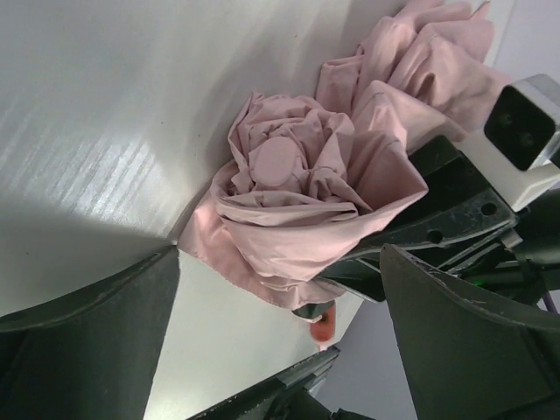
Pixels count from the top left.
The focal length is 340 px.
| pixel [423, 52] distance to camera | 19.8 cm |
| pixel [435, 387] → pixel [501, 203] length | 13.5 cm |
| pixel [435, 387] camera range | 9.6 cm |
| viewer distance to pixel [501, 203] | 19.0 cm |
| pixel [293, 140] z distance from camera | 14.2 cm |
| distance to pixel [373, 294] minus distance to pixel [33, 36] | 15.6 cm |
